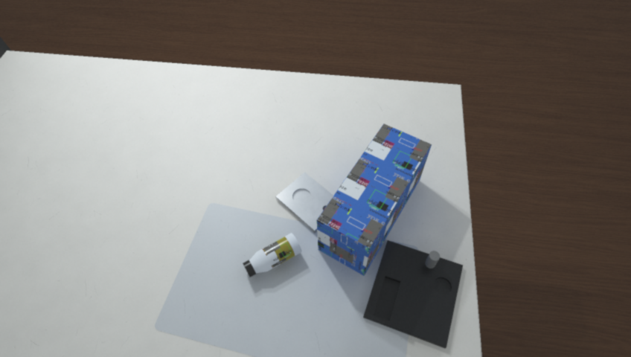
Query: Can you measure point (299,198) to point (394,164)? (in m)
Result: 0.22 metres
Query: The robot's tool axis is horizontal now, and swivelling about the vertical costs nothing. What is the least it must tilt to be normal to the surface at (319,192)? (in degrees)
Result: 90°
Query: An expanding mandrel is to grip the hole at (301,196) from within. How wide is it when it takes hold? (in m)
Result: 0.04 metres
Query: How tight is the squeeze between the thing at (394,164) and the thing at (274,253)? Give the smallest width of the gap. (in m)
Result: 0.03 metres
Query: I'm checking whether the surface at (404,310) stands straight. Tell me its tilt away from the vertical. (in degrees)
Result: 90°
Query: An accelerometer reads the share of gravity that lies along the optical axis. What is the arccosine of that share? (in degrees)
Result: 33°
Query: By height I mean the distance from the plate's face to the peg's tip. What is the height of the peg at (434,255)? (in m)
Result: 0.04 metres
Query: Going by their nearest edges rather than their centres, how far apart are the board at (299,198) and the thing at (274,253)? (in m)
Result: 0.04 metres
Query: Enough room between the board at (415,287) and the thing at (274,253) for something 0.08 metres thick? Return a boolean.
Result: true
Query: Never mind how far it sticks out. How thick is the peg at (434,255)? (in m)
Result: 0.02 metres
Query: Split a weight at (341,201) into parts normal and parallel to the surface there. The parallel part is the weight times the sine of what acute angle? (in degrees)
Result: 0°
